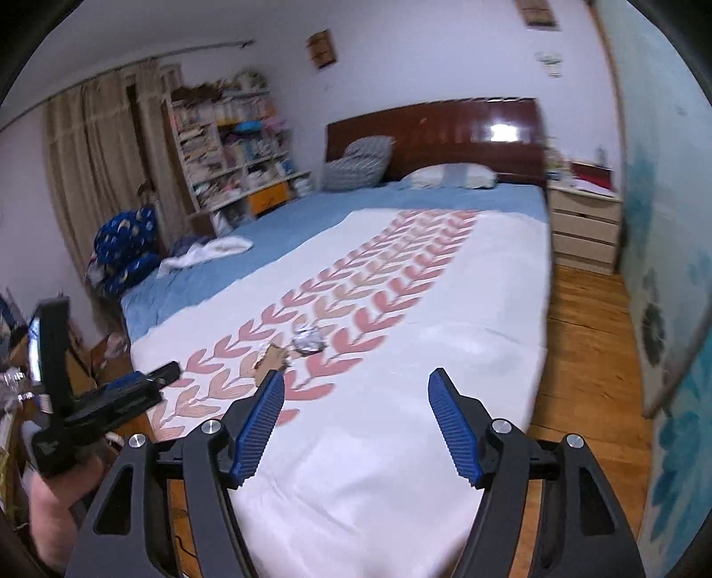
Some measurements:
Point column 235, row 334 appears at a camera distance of 60 cm.
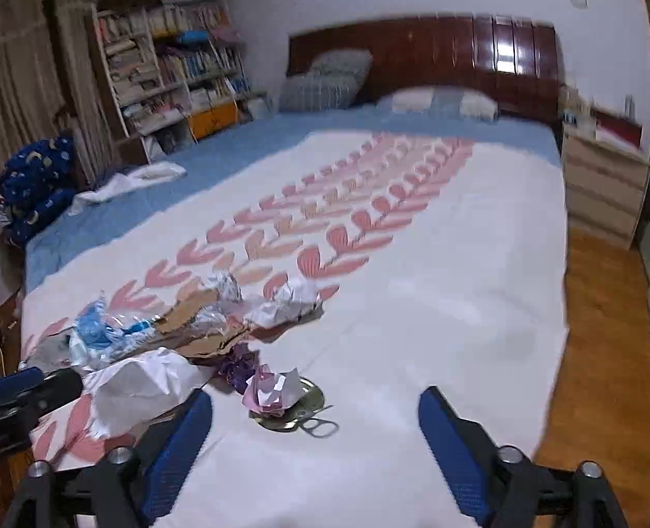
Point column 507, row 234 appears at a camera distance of 44 cm.
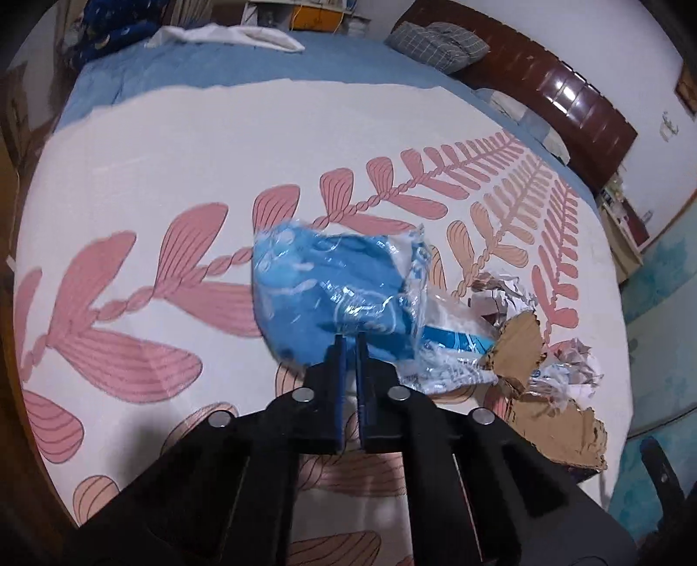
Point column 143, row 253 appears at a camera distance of 12 cm.
